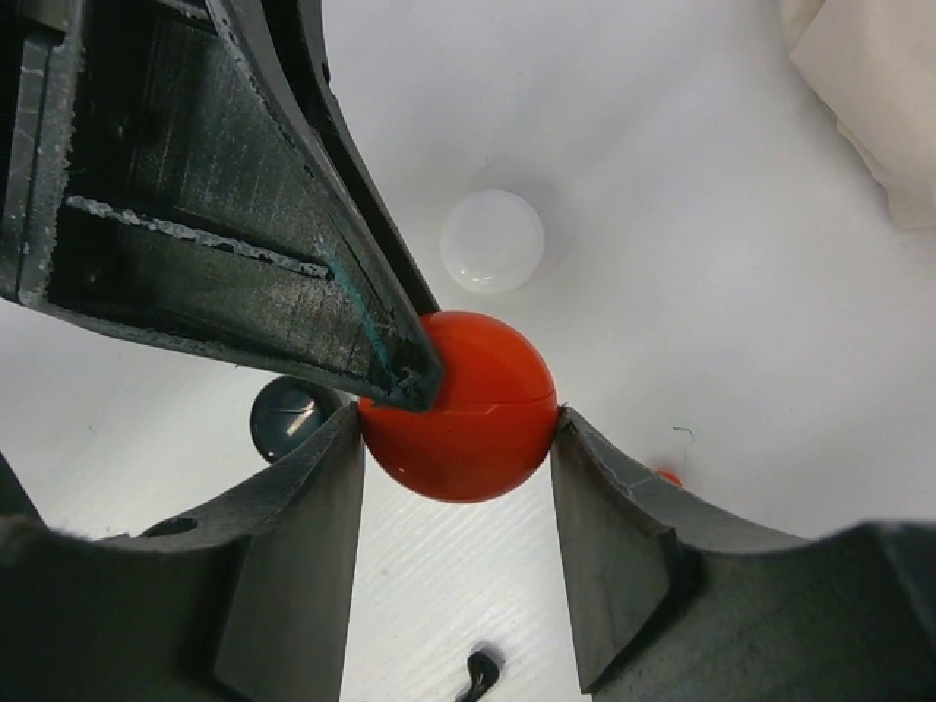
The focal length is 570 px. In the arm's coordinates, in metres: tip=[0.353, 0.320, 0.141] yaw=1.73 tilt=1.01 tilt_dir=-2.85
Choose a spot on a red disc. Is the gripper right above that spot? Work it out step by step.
Red disc: pixel (483, 439)
Where the gripper would land: (461, 417)
Offset right in the image ≈ 0.008 m
Offset up in the image ≈ -0.005 m
Image right, in the arm's axes = (cos(yaw), sin(yaw)) = (cos(1.73), sin(1.73)) = (-0.159, 0.987)
Image up, in the arm's axes = (-sin(yaw), cos(yaw)) = (-0.987, -0.159)
Move = offset right * image right + offset up * image up = 0.008 * (-0.159, 0.987) + (-0.005) * (-0.987, -0.159) = (0.004, 0.009) m
Goal = tip + move = (0.353, 0.320) + (0.004, 0.009) = (0.357, 0.329) m
Length of the move = sqrt(0.004^2 + 0.009^2) = 0.010 m
Lined up (within 0.02 m)? 0.010 < 0.02, so yes
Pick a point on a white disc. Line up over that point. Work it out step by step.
White disc: pixel (492, 234)
Where the gripper would land: (461, 417)
Offset right in the image ≈ -0.009 m (as if seen from straight overhead; perspective puts the point's pixel right of the landing spot)
Offset up in the image ≈ 0.082 m
Image right, in the arm's axes = (cos(yaw), sin(yaw)) = (cos(1.73), sin(1.73)) = (-0.159, 0.987)
Image up, in the arm's axes = (-sin(yaw), cos(yaw)) = (-0.987, -0.159)
Move = offset right * image right + offset up * image up = -0.009 * (-0.159, 0.987) + 0.082 * (-0.987, -0.159) = (-0.080, -0.022) m
Goal = tip + move = (0.353, 0.320) + (-0.080, -0.022) = (0.273, 0.298) m
Length of the move = sqrt((-0.080)^2 + (-0.022)^2) = 0.083 m
Already lined up (within 0.02 m)? 0.083 >= 0.02, so no
